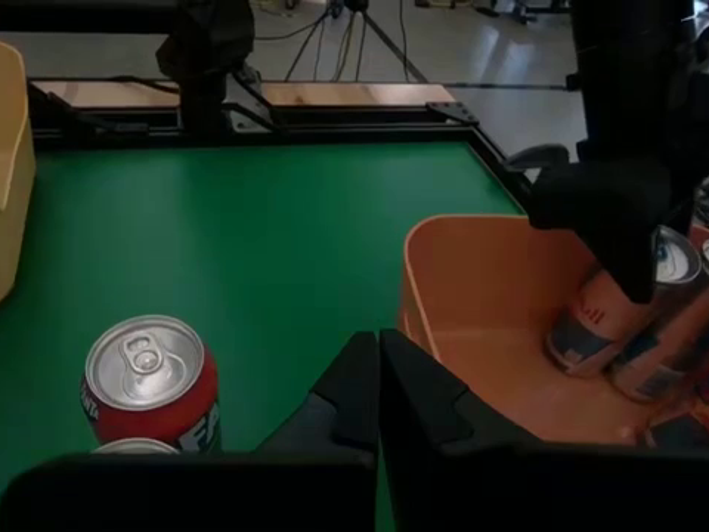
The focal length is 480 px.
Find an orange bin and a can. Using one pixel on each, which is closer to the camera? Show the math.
Orange bin: at (497, 272), depth ≈ 37.8 cm
Can: at (148, 383), depth ≈ 22.3 cm
Depths: 22.3 < 37.8
Answer: can
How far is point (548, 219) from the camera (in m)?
0.27
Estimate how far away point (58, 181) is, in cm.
51.1
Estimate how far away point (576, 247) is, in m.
0.37
